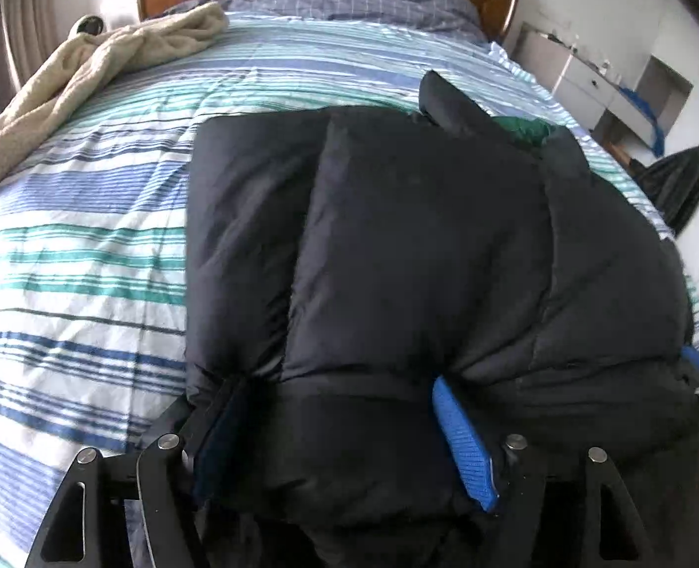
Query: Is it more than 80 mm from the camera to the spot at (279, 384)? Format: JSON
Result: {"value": true}
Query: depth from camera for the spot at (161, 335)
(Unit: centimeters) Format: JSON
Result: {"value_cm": 11.4}
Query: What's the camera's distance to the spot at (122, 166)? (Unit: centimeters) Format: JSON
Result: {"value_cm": 16.3}
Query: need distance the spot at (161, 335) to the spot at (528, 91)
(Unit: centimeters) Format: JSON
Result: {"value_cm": 91.0}
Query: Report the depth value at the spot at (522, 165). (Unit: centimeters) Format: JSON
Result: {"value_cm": 13.2}
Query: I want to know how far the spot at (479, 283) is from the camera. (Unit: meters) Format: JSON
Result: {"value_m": 0.109}
